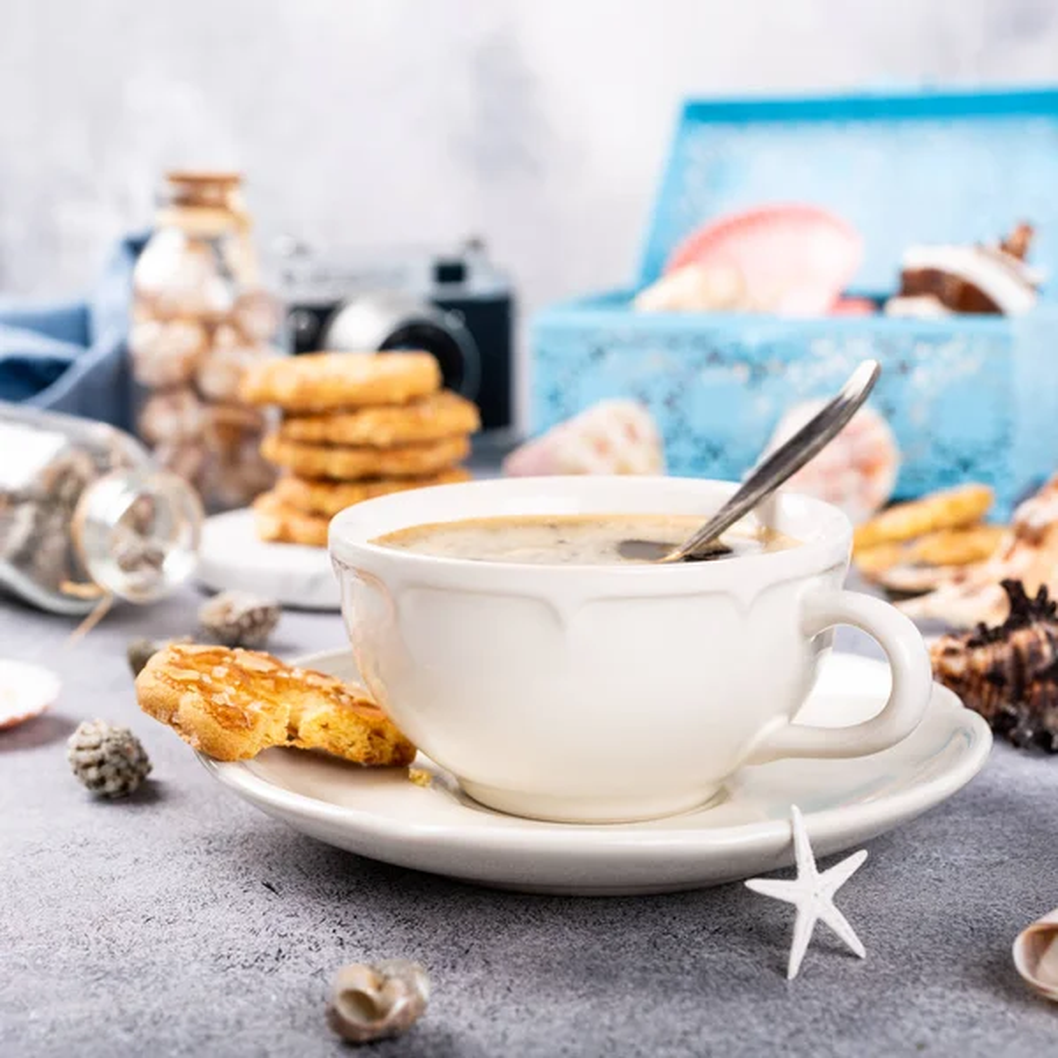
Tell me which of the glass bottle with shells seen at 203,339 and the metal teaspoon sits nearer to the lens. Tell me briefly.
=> Closer: the metal teaspoon
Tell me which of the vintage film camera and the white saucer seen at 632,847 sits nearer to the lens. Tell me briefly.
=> Closer: the white saucer
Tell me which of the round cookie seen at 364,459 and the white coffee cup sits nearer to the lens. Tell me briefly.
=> Closer: the white coffee cup
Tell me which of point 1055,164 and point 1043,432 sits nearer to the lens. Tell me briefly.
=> Closer: point 1043,432
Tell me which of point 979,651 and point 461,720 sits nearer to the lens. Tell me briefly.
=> Closer: point 461,720
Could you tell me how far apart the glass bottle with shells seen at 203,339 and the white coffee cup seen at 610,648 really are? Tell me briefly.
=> It's about 379 millimetres.
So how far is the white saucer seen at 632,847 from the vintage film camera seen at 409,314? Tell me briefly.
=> Approximately 504 millimetres.
